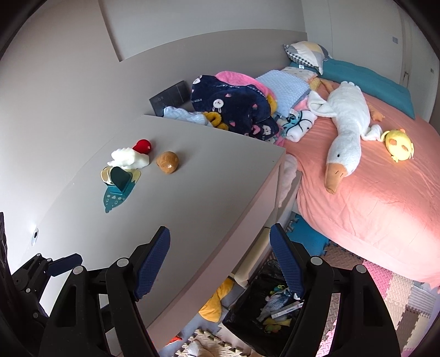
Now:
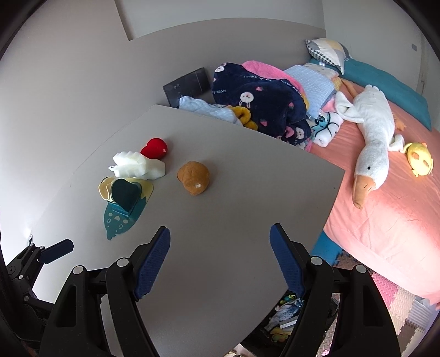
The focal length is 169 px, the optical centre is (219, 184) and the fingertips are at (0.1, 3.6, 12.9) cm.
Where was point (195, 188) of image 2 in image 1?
[167, 168]
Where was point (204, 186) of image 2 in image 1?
[174, 167]
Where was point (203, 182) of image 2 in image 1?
[173, 164]
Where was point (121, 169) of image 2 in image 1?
[117, 161]
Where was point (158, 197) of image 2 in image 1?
[143, 179]
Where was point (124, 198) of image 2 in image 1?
[119, 181]
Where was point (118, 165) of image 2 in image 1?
[115, 160]
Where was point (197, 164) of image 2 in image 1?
[169, 152]
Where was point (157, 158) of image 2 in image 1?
[144, 153]
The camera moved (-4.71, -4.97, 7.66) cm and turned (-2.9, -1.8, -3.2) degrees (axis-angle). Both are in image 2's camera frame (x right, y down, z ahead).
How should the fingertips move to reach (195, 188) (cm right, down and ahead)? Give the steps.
In image 1: (167, 168)
Lens distortion: small
Without the rotation = (167, 168) rotated by (2.9, 1.8, 3.2) degrees = (174, 157)
Shift in y = 157 - 188 = -31 px
Pixels from centre = 157 - 184 = -27 px
Depth = (focal length * move down - pixels from centre * move ahead) / shift = (169 * (-4.97) - (-27) * 7.66) / (-31) = (-839.93 - (-206.82)) / (-31) = -633.11 / (-31) = 20.4 cm
Right of the camera = (x - centre x) * depth / focal length = (195 - 219) * 20.4 / 169 = -2.9 cm
Down from the camera = (y - centre y) * depth / focal length = (188 - 184) * 20.4 / 169 = 0.5 cm
Offset = (right, down, depth) - fingertips = (-2.9, 0.5, 20.4) - (0.1, 3.6, 12.9) = (-3.0, -3.1, 7.5) cm
Between the fingers? no
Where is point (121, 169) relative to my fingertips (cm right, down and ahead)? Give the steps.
In image 1: (117, 161)
Lens distortion: too large to triangulate
Estimated depth: about 20.3 cm
Right of the camera: about -13.5 cm
Down from the camera: about -2.1 cm
Offset = (right, down, depth) - fingertips = (-13.5, -2.1, 20.3) - (0.1, 3.6, 12.9) = (-13.6, -5.7, 7.4) cm
Between the fingers? no
